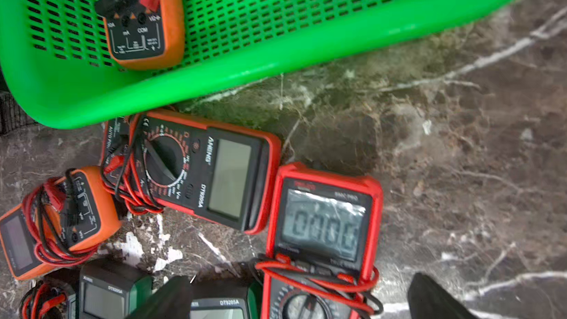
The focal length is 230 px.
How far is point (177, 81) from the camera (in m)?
0.139
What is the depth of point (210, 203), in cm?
21.3
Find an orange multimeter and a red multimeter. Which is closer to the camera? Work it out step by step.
Orange multimeter: at (47, 240), depth ~ 25.0 cm
Red multimeter: at (327, 207), depth ~ 16.7 cm
Comparison: 16.7 < 25.0
Closer to the camera: red multimeter
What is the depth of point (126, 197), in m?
0.229
